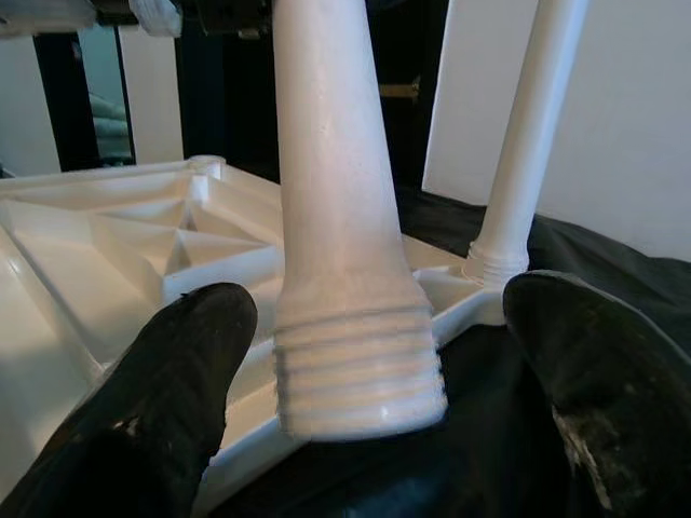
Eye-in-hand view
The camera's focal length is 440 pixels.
depth reading for point [366, 425] ... 9cm
depth reading for point [686, 398] ... 6cm
depth reading for point [554, 389] ... 8cm
depth reading for point [339, 295] ... 10cm
depth reading for point [538, 340] ... 9cm
depth reading for point [158, 418] ... 6cm
point [327, 182] distance from viewpoint ... 11cm
